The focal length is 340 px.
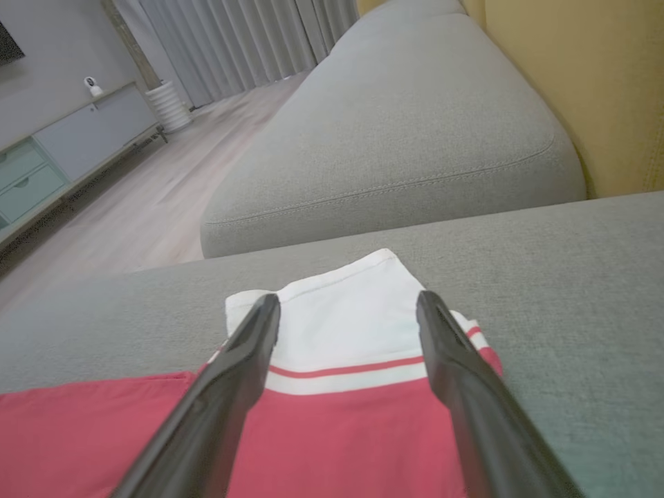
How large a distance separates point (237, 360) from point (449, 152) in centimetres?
41.2

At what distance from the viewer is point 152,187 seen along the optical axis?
203.2cm

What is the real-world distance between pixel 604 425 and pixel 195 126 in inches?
132.85

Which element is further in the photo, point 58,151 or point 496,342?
point 58,151

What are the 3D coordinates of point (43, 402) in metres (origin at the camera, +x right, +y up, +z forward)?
(-0.218, -0.116, 0.248)

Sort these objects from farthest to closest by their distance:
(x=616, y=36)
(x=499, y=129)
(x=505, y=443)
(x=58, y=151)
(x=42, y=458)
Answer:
1. (x=58, y=151)
2. (x=499, y=129)
3. (x=616, y=36)
4. (x=42, y=458)
5. (x=505, y=443)

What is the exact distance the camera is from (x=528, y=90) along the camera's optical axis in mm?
516

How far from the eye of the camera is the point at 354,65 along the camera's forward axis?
92.6 cm

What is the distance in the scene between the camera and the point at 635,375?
0.131 meters

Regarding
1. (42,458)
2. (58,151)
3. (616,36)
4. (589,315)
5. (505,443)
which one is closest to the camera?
(505,443)

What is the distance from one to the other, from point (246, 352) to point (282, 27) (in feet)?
12.150

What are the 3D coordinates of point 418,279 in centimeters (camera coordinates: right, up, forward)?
(5.7, -2.0, 22.3)

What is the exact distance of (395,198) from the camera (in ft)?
1.426

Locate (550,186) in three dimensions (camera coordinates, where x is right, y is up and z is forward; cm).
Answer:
(25.4, 7.3, 39.2)

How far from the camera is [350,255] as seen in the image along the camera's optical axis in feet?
0.915

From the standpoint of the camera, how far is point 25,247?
2027 millimetres

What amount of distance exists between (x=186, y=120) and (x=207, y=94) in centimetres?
64.8

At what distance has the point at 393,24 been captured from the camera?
1.289m

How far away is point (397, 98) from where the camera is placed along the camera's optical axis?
59.2 centimetres

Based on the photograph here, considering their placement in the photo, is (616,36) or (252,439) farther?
(616,36)

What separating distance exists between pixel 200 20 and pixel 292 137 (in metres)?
3.434

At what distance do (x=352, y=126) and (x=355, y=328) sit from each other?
0.431 m
